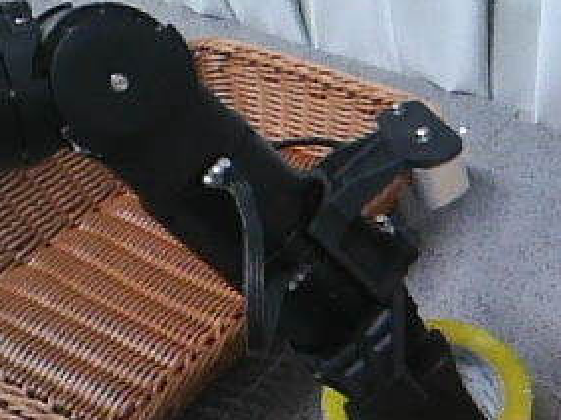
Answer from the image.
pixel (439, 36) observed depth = 76 centimeters
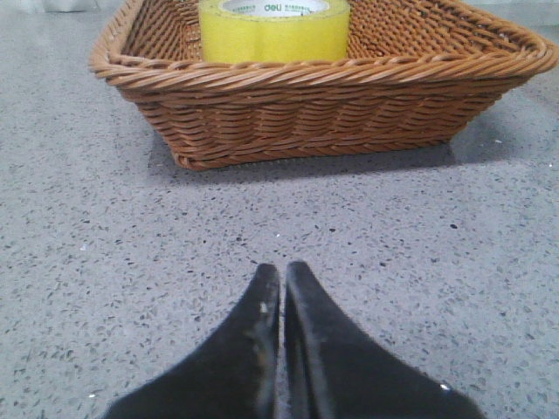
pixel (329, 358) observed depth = 7 centimeters
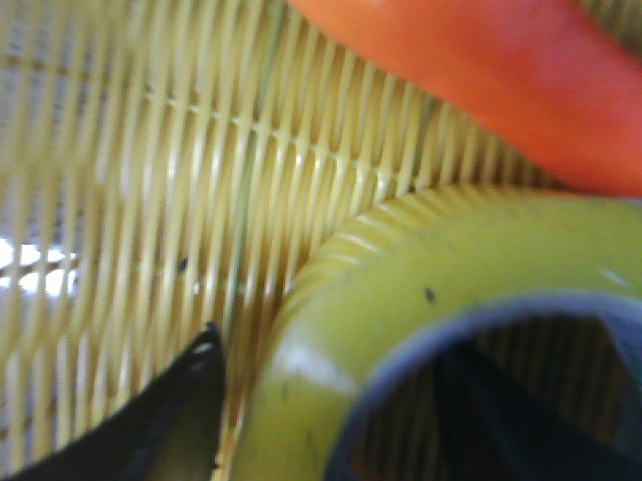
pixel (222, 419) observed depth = 13 centimeters
